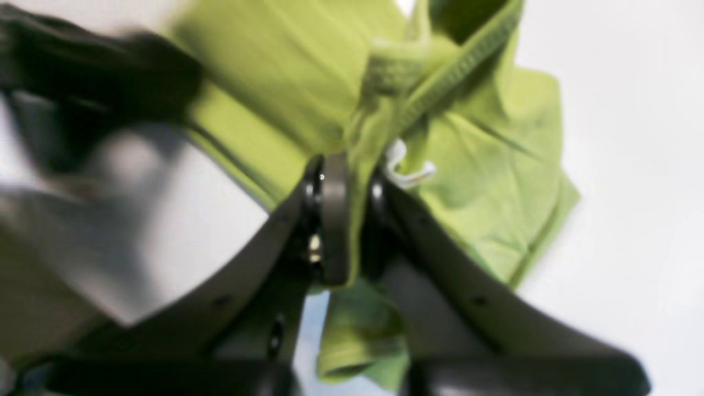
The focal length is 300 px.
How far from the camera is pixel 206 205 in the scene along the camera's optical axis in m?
0.188

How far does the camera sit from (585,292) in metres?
0.221

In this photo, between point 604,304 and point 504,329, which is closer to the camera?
point 504,329

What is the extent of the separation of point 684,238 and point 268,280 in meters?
0.312

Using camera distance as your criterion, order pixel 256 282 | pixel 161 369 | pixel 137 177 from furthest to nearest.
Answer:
pixel 137 177 > pixel 256 282 > pixel 161 369

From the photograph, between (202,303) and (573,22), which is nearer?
(202,303)

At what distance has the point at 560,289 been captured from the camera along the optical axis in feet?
0.715

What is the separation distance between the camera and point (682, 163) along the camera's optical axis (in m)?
0.217

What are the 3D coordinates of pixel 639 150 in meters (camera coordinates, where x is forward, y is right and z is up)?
(0.213, 0.205, 0.034)

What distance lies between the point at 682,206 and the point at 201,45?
1.137 ft

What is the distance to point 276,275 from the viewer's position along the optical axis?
2.63 inches

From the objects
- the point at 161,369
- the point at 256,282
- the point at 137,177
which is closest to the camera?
the point at 161,369

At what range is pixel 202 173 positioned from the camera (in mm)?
185

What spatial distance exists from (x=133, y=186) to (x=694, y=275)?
15.90 inches

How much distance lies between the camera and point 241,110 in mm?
178

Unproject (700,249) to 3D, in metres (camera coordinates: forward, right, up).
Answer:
(0.225, 0.265, -0.039)

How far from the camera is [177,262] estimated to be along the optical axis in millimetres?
193

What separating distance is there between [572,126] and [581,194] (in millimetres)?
48

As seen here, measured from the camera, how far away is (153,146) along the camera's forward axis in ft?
0.589

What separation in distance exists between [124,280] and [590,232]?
0.320 meters

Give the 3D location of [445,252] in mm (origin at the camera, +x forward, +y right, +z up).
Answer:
(71, 22, -13)

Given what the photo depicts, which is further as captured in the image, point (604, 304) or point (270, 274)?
point (604, 304)

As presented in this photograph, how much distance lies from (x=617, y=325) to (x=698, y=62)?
0.198m
